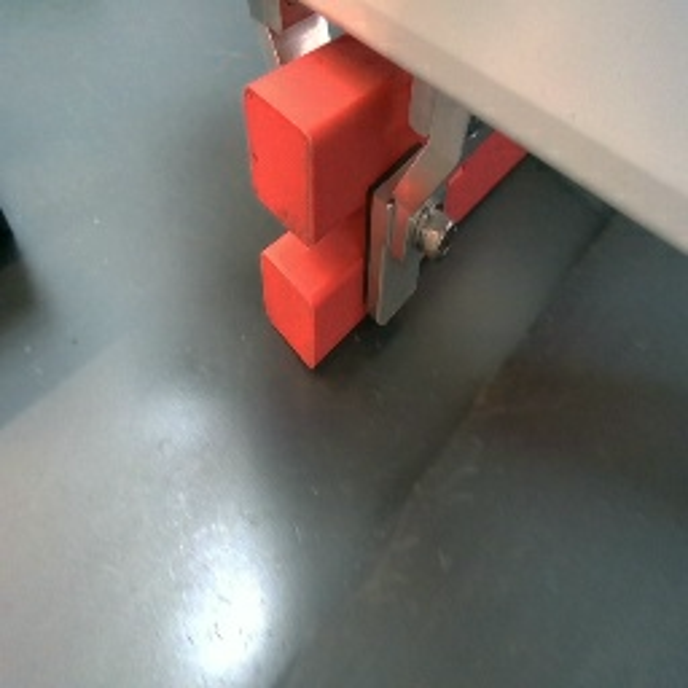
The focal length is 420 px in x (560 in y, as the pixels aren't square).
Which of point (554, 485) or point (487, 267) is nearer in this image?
point (554, 485)

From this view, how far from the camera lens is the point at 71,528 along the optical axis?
11.2 centimetres

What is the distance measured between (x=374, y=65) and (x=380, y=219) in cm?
2.9

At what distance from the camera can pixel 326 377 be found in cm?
14.0

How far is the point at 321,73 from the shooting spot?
4.19 inches

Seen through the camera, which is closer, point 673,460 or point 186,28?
point 673,460

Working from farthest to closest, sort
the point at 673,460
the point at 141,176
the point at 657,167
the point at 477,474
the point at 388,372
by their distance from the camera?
the point at 141,176, the point at 388,372, the point at 477,474, the point at 673,460, the point at 657,167

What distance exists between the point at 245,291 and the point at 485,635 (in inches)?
4.29

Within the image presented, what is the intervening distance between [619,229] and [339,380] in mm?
124

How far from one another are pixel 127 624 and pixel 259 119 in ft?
0.33

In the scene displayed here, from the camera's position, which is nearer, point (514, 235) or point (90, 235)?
point (90, 235)

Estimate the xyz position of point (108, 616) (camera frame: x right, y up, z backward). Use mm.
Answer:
(-57, -52, -105)

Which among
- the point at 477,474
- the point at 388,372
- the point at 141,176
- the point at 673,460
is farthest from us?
the point at 141,176

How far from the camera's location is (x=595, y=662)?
69mm

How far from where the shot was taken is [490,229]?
178 mm

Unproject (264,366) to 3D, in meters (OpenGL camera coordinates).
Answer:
(-0.024, -0.006, -0.139)

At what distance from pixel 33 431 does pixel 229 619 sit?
71mm

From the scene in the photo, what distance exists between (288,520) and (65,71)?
18.6 centimetres

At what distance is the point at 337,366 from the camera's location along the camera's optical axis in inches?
5.59

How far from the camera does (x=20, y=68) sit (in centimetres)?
18.8

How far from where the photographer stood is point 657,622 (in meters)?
0.07

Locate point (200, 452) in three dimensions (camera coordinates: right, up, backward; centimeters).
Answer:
(-4.1, -2.4, -12.5)

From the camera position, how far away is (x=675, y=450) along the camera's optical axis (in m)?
0.09
